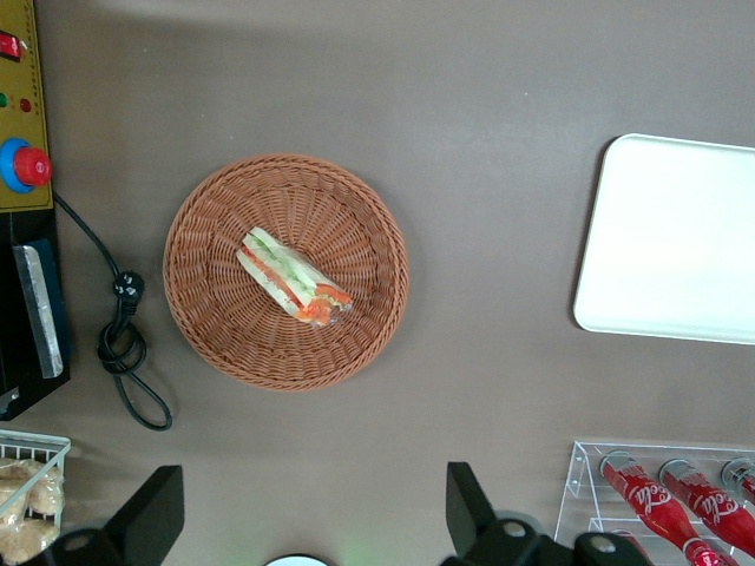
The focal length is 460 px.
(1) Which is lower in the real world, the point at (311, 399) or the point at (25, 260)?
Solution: the point at (311, 399)
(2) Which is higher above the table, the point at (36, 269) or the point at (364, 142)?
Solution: the point at (36, 269)
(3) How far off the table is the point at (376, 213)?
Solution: 4.7 centimetres
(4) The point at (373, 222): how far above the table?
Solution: 3.4 centimetres
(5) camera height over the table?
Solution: 59.9 centimetres
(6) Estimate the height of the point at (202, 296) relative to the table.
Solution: 2.1 centimetres
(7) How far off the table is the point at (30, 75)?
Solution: 3.7 centimetres
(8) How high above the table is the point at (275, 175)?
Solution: 3.5 centimetres
